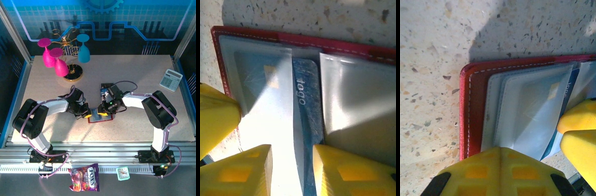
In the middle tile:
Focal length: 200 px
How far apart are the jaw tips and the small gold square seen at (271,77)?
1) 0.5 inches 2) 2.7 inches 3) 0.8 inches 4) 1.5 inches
4
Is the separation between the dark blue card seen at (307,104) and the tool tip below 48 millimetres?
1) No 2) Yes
2
